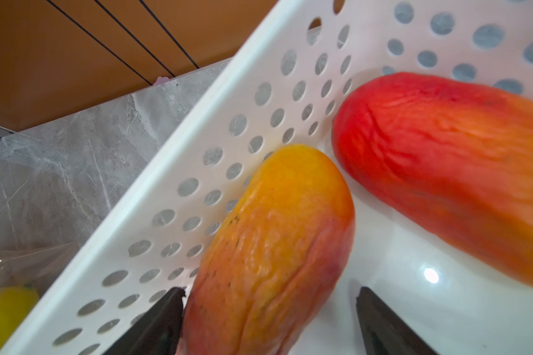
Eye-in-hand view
Exercise: find the lateral displacement from the fingertips to the mango seen at 458,151. (Unit: inches) Right: 2.5 in.
Operator question: is the white basket seen at 491,324 to the gripper's left in this view? Return a boolean. False
Find the gripper-frame vertical offset from the pointing axis to the mango seen at 458,151. (Unit: inches) Up: 2.5 in.
